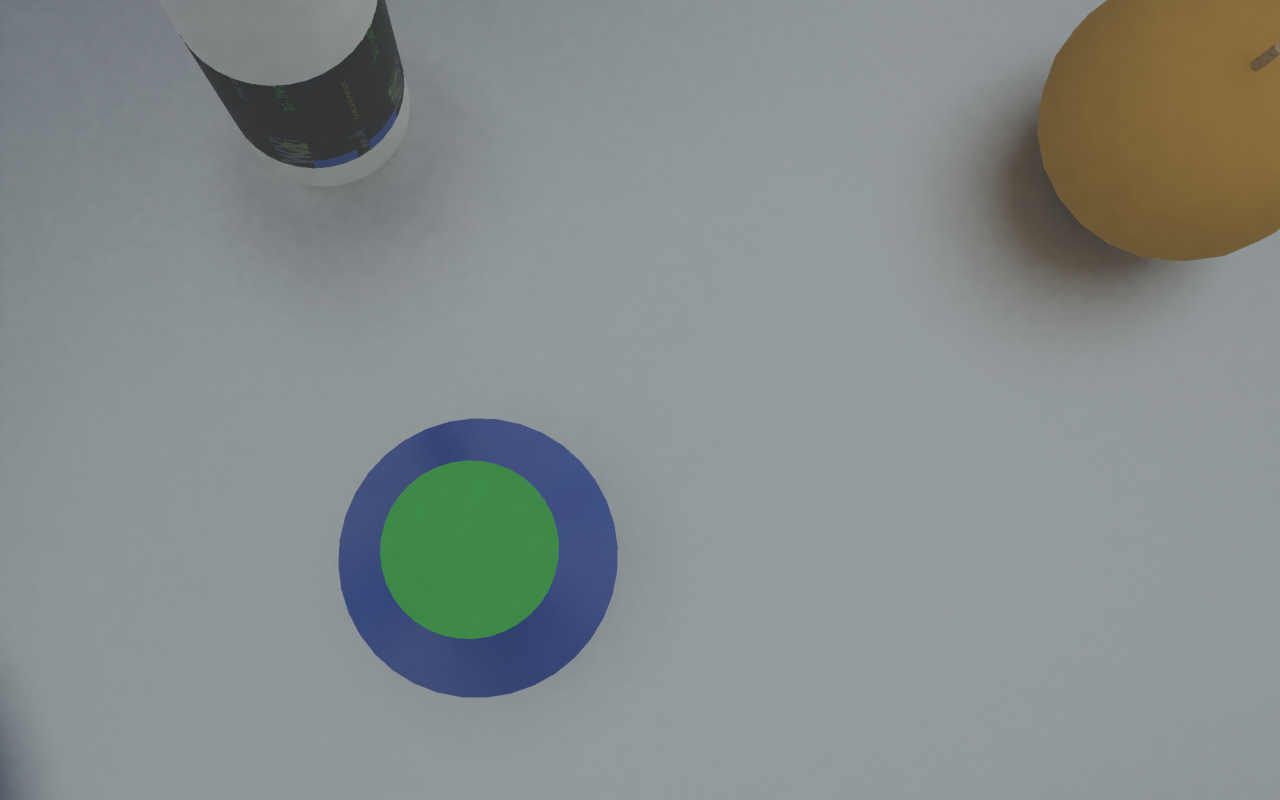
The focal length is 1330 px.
Which one's nearer, pixel x=617, y=618 or the bottle located at x=478, y=558?
Closer: the bottle located at x=478, y=558

Is pixel x=1043, y=201 more distant from the camera than 200 millimeters?
yep

Out of pixel x=1034, y=164 and pixel x=1207, y=3, which one is the farther away?
The more distant is pixel x=1034, y=164.

Estimate the camera's range to pixel x=480, y=713. Roughly is fine.
Somewhere near 327 millimeters.

